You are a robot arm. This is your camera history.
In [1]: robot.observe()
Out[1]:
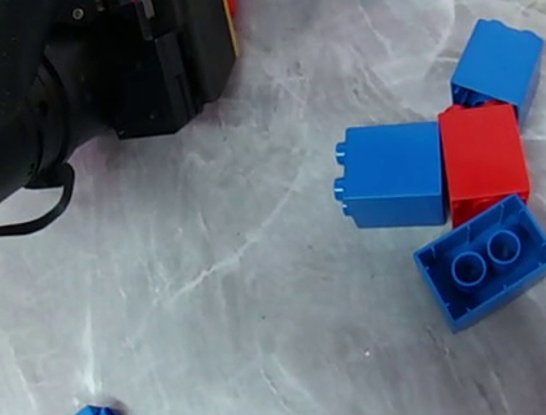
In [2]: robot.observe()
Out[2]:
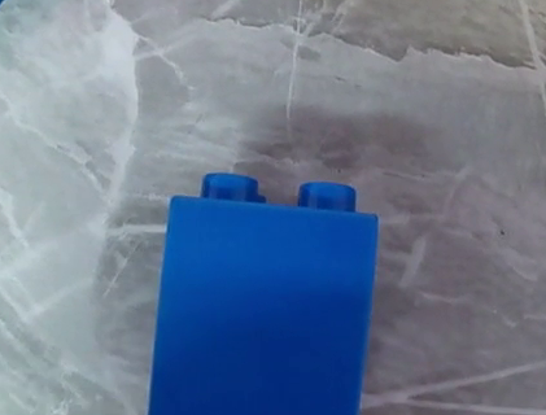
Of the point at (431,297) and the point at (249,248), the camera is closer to the point at (249,248).
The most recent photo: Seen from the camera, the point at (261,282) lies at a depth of 8.0 cm.
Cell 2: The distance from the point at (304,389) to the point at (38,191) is 7.6 cm.
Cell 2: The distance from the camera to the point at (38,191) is 11.7 cm.
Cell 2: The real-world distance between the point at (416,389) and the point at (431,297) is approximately 1.9 cm.
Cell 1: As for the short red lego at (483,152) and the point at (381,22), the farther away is the point at (381,22).
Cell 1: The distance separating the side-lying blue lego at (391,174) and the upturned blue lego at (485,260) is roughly 4.9 cm.
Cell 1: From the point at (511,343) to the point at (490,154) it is 7.3 cm.
